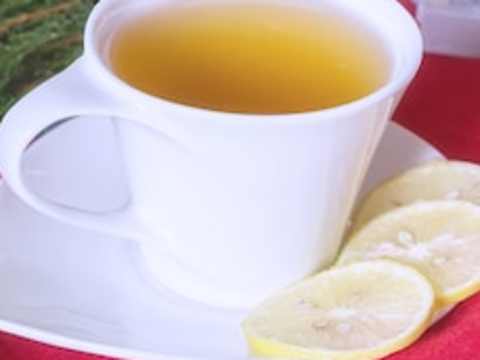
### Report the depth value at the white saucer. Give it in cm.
59.6 centimeters.

